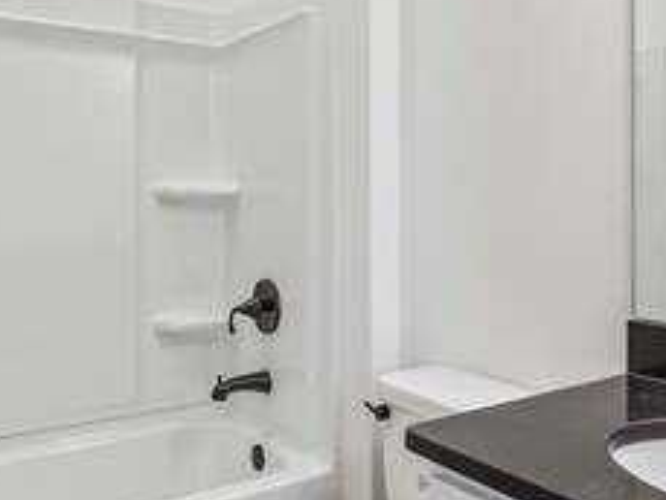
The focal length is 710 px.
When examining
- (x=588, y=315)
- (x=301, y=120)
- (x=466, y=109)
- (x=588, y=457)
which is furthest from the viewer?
(x=301, y=120)

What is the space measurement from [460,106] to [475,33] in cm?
18

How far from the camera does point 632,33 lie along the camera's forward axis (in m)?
1.29

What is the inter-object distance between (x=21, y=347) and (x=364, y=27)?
1.41 meters

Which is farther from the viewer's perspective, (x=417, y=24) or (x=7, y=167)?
(x=7, y=167)

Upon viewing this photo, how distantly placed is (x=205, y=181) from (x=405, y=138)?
0.94 metres

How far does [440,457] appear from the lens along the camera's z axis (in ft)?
3.10

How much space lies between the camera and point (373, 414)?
1.79 metres

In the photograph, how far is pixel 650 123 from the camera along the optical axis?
1268 millimetres

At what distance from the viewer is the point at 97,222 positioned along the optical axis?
238cm

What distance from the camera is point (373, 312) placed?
1880 mm

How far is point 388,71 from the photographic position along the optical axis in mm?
1852

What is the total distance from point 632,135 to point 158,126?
1.67 meters

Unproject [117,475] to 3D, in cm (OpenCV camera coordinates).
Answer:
(-65, 69, 234)

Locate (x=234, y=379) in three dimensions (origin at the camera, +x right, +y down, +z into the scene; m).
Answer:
(-0.30, 0.40, 2.35)

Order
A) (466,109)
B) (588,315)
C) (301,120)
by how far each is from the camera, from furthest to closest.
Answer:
(301,120), (466,109), (588,315)

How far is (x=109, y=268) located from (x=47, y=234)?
217mm

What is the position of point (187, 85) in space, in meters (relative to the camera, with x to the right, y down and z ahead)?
(-0.50, -0.59, 2.54)

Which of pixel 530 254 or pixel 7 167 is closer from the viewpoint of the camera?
pixel 530 254

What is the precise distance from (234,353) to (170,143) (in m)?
0.76

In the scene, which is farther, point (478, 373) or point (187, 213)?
point (187, 213)

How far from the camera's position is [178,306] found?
2535 mm

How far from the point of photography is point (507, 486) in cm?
84
